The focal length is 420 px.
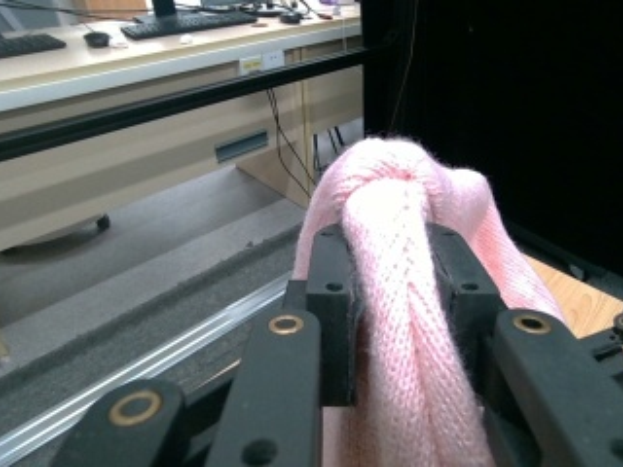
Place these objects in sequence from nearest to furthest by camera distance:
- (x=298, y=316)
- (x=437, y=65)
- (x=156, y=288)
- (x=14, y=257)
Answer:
(x=298, y=316)
(x=437, y=65)
(x=156, y=288)
(x=14, y=257)

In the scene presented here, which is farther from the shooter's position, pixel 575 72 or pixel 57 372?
pixel 57 372

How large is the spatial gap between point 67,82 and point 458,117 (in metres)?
1.115

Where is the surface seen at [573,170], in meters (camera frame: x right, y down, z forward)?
(0.754, -0.182, 1.159)

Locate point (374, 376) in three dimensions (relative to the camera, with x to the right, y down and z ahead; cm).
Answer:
(1.2, 2.8, 8.1)

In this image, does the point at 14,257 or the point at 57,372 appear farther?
the point at 14,257

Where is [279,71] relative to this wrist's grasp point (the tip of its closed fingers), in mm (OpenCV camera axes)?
(-98, -425, 980)

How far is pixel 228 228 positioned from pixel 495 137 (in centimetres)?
105.5

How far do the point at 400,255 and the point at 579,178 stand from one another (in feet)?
4.323

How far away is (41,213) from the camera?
1.196 meters

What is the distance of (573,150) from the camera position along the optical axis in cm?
113.4

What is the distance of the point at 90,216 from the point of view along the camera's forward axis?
128.2 centimetres

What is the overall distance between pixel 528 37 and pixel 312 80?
75.4 cm

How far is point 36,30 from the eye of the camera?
56.06 inches

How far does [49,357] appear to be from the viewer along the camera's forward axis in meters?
1.272

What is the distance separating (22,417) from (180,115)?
0.916 m

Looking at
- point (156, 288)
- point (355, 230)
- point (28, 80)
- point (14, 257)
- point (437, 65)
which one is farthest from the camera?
point (14, 257)

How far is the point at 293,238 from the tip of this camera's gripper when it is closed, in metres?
1.559

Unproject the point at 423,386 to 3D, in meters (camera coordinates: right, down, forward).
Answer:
(0.021, 0.029, 0.078)

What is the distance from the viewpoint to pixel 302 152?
170.2 centimetres

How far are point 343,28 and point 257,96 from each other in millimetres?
402

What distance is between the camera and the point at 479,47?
1.199m

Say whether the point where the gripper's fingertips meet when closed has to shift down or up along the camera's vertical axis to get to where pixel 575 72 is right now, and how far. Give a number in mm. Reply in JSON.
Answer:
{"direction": "up", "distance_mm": 422}

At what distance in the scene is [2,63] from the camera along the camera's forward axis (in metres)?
1.115

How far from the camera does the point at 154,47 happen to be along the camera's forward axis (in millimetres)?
1226

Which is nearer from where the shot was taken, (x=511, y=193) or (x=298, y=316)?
(x=298, y=316)

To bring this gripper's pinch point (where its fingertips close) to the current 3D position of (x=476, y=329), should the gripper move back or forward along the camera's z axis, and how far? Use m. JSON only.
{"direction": "back", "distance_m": 0.035}
